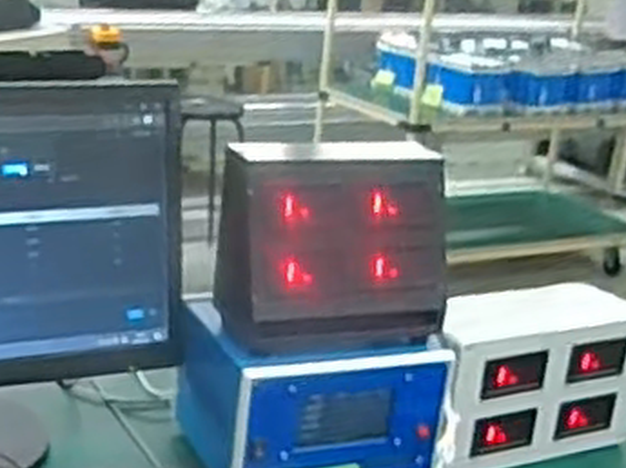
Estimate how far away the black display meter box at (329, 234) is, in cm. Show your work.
Endpoints: (216, 246), (446, 246)
Real size: about 20.4 cm
Size in the image = 446 - 216 = 230 px
Focal length: about 1030 px
Depth = focal length * real size / size in the image = 1030 * 20.4 / 230 = 91.4 cm
